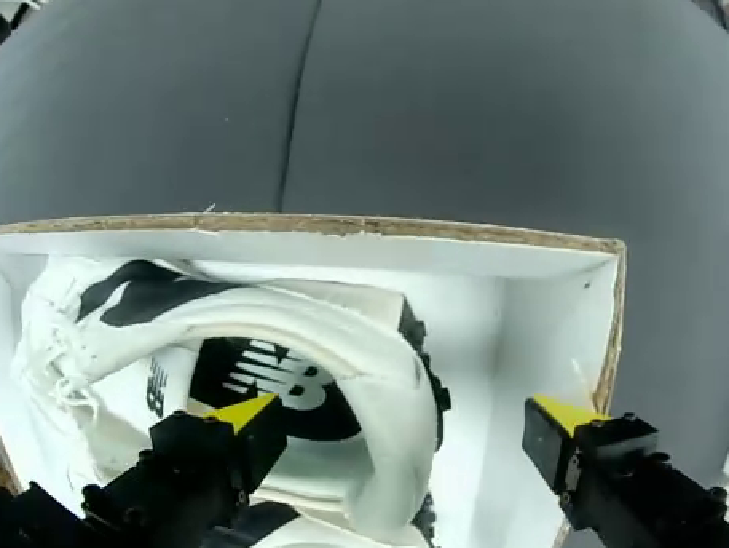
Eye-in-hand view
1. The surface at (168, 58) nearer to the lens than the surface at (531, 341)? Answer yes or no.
no
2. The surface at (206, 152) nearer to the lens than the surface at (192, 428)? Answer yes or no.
no
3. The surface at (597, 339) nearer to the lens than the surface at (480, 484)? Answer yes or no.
yes
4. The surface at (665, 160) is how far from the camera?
approx. 17.8 centimetres
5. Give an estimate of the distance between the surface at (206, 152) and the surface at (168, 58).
approx. 10.5 centimetres
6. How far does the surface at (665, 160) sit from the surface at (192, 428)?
approx. 33.1 centimetres
